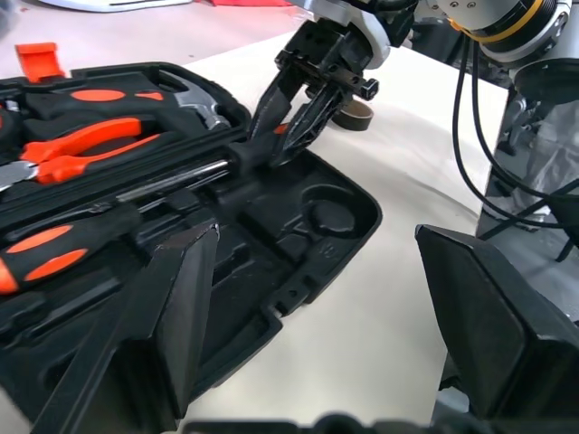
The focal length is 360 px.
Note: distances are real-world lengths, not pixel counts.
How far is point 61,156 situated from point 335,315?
20.1 centimetres

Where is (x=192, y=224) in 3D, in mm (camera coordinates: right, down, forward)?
(-60, 4, 223)

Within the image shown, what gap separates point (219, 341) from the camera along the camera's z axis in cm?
17.3

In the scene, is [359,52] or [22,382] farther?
[359,52]

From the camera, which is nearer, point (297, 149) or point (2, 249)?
point (2, 249)

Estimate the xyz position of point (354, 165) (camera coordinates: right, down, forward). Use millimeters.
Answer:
(64, -52, 351)

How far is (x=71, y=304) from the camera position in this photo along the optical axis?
0.551 ft

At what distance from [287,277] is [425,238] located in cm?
12.6

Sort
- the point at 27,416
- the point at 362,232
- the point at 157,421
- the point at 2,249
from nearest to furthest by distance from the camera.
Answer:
1. the point at 157,421
2. the point at 27,416
3. the point at 2,249
4. the point at 362,232

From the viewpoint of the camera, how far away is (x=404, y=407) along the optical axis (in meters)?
0.19

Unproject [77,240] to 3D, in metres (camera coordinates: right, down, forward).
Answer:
(-0.112, 0.012, 0.187)

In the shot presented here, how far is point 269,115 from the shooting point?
0.28 metres

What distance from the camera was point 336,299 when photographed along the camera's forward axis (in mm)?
228

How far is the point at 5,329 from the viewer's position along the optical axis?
0.15 m

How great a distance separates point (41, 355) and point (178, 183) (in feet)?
0.42

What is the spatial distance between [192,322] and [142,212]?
0.16 m

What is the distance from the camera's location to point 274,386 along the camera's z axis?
0.18 meters

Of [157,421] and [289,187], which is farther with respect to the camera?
[289,187]

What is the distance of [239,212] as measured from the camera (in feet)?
0.80

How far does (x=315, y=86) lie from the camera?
0.887 ft

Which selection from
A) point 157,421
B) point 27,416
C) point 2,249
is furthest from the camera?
point 2,249

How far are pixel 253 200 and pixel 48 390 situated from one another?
0.507 ft

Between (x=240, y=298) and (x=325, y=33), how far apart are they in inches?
7.57
